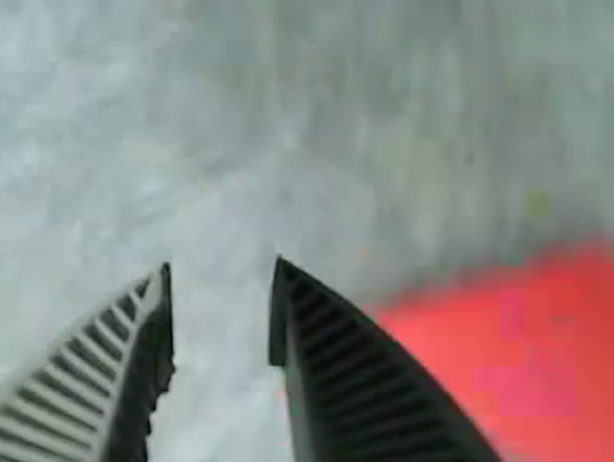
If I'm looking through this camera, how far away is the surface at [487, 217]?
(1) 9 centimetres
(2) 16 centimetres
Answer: (2)
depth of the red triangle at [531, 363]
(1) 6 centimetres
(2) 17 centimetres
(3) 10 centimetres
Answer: (2)
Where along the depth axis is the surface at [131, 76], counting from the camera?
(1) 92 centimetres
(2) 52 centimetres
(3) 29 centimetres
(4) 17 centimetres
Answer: (4)
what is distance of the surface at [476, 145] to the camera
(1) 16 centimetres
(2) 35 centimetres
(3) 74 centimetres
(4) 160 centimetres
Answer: (1)
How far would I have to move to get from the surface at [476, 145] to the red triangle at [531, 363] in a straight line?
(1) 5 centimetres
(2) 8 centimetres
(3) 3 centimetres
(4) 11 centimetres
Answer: (1)
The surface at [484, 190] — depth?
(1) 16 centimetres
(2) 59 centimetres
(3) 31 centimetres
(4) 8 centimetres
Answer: (1)
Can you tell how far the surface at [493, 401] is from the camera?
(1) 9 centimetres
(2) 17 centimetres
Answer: (2)
